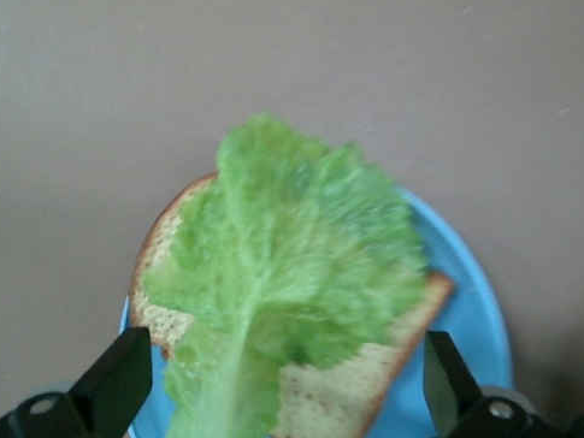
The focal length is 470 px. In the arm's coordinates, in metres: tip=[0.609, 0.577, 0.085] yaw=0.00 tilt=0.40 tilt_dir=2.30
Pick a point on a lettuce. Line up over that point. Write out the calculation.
Lettuce: pixel (282, 267)
Going straight down, the gripper lands at: (319, 326)
Error right in the image ≈ -0.013 m
Error up in the image ≈ 0.024 m
Image right, in the arm's axes = (cos(yaw), sin(yaw)) = (cos(0.00), sin(0.00)) = (1.000, 0.000)
Image up, in the arm's axes = (-sin(yaw), cos(yaw)) = (0.000, 1.000)
Move = error right × image right + error up × image up = -0.013 × (1.000, 0.000) + 0.024 × (0.000, 1.000) = (-0.013, 0.024) m
New position = tip + move = (0.609, 0.577) + (-0.013, 0.024) = (0.596, 0.601) m
Distance to move = √((-0.013)² + 0.024²) = 0.027 m
Already lined up (within 0.02 m)? 0.027 ≥ 0.02, so no
